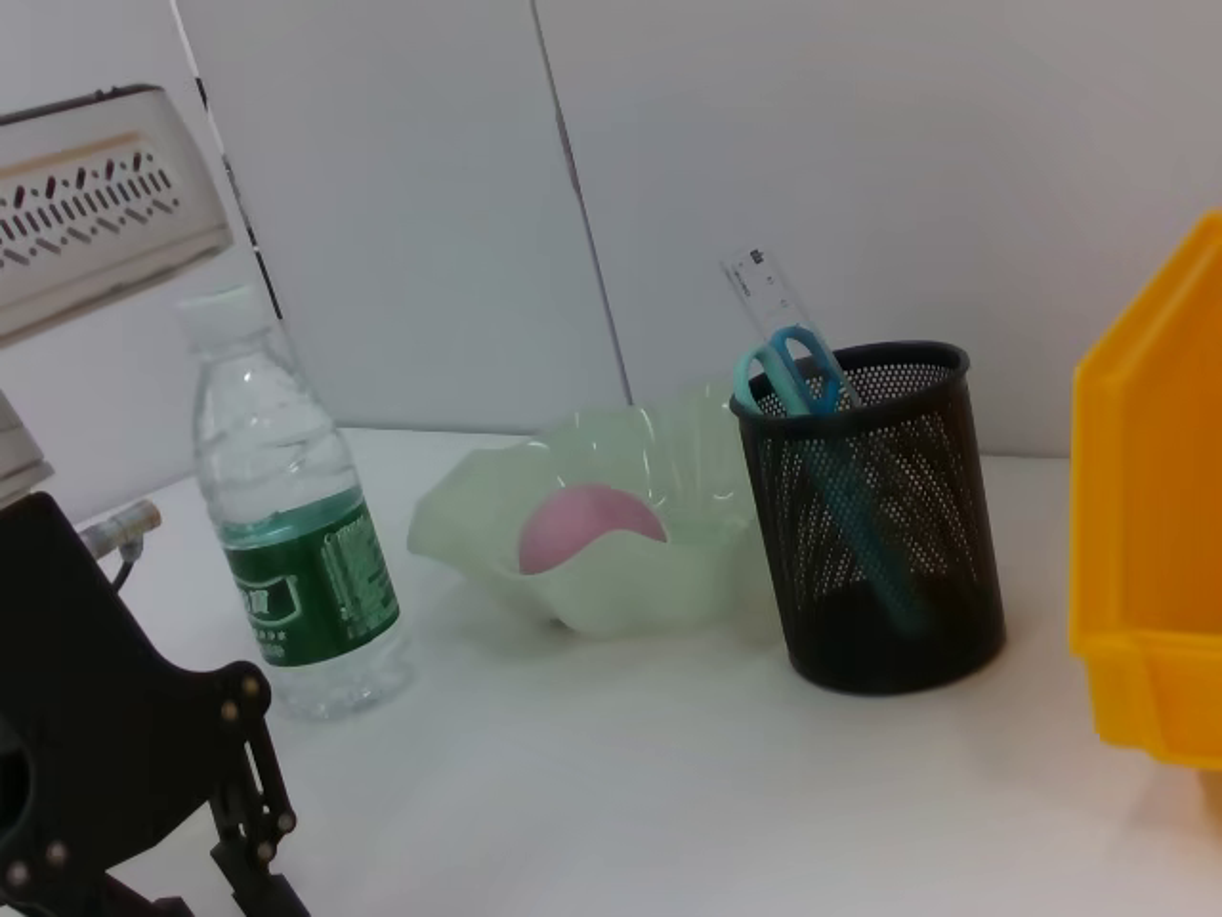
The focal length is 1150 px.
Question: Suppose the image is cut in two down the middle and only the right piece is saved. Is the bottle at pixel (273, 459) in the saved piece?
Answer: no

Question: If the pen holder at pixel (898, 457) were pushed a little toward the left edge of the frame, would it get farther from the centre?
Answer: no

